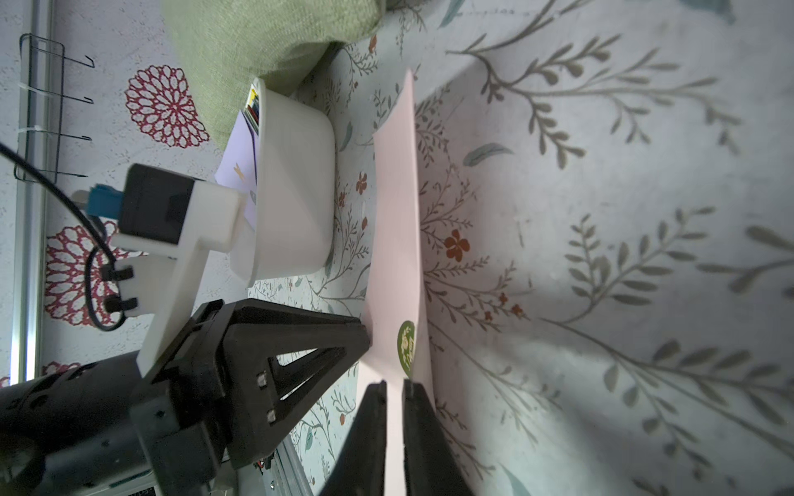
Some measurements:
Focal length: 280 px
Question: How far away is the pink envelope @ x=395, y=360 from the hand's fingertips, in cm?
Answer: 5.4 centimeters

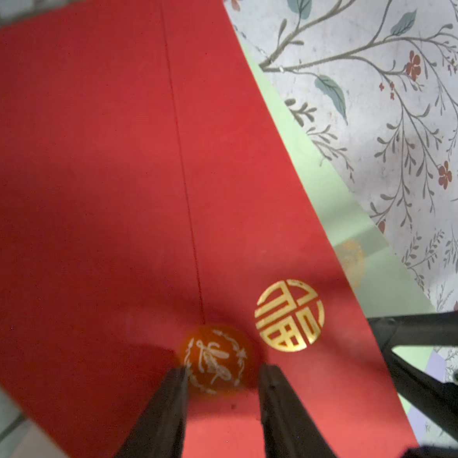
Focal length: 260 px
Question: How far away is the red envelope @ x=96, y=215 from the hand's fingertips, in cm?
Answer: 7.0 centimeters

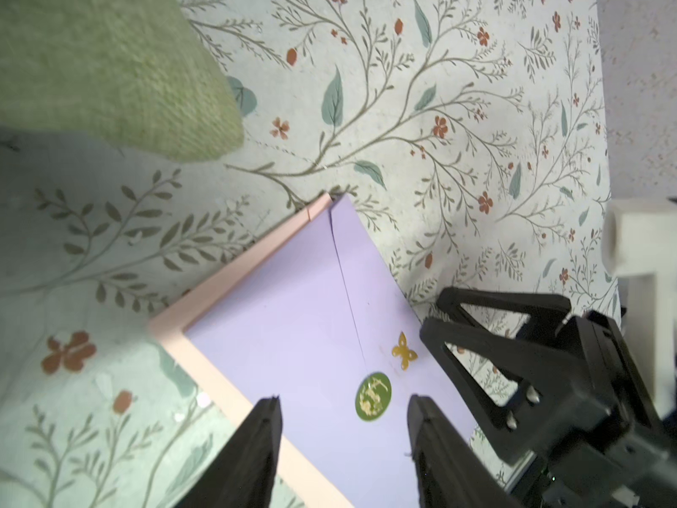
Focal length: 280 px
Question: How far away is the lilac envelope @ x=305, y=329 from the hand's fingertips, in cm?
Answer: 6.4 centimeters

